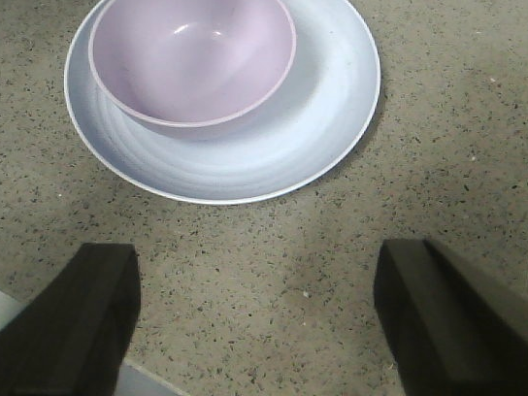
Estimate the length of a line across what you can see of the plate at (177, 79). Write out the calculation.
Physical span ≈ 22.1 cm
Opposite edges: (65, 79), (379, 79)
Apparent span = 379 - 65 = 314 px
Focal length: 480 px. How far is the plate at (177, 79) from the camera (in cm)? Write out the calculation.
Depth = focal length × physical span / apparent span = 480 × 22.1 / 314 = 33.8 cm
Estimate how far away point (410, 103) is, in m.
0.366
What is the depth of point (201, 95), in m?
0.356
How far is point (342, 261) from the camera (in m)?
0.305
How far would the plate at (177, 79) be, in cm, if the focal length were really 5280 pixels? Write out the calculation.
Depth = focal length × physical span / apparent span = 5280 × 22.1 / 314 = 371.6 cm
